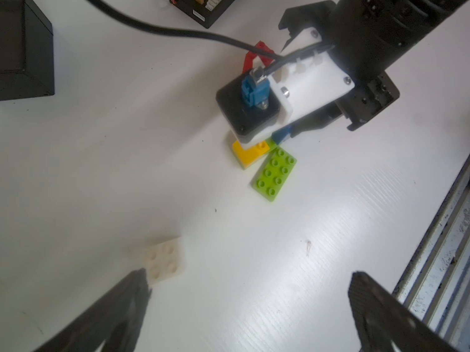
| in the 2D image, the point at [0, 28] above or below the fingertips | above |
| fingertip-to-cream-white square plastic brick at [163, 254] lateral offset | 0.08 m to the left |
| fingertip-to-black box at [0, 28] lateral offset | 0.26 m to the left |
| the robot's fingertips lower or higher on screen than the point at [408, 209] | lower |
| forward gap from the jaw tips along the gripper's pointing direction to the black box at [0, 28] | 0.19 m |
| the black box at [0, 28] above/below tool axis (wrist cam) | 0.11 m up |
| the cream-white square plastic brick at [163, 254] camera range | 0.20 m |
